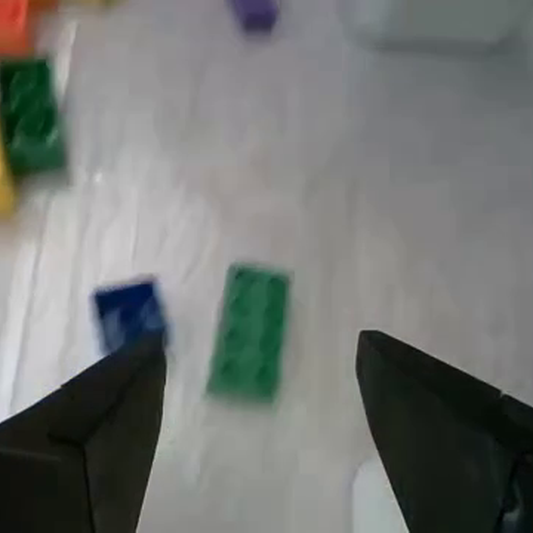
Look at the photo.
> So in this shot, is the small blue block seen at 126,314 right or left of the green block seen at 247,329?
left
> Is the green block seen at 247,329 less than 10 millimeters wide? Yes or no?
No.
